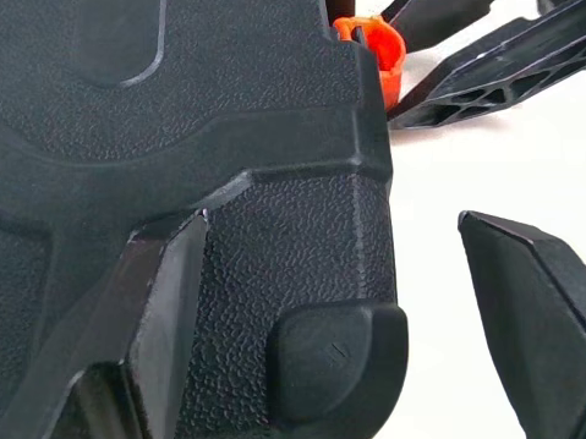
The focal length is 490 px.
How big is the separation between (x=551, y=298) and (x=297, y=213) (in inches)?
2.16

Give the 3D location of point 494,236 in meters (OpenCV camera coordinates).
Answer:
(0.037, 0.003, 0.088)

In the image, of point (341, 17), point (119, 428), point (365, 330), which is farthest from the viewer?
point (341, 17)

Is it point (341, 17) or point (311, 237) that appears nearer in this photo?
point (311, 237)

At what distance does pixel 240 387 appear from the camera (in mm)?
94

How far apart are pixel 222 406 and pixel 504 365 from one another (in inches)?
2.05

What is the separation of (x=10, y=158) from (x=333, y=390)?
0.09m

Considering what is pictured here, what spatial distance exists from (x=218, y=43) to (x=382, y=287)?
76 millimetres

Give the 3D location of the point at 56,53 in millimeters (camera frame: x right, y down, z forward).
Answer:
(-62, -44, 125)

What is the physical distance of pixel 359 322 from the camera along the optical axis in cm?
9.7

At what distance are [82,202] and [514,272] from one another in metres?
0.09

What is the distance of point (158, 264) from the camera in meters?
0.07

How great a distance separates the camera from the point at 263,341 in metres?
0.10

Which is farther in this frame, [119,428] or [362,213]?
[362,213]

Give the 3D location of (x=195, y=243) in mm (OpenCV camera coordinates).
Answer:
(-20, 5, 98)

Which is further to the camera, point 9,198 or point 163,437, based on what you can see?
point 9,198

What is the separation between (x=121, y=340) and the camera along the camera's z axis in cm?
6.2

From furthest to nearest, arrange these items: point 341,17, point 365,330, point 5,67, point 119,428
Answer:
point 341,17 → point 5,67 → point 365,330 → point 119,428

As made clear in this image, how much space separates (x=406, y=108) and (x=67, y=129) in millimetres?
99

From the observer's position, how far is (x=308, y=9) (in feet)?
0.43

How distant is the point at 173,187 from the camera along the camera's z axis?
109 mm

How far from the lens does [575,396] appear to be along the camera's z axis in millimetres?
65

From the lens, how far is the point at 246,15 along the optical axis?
13.1 cm
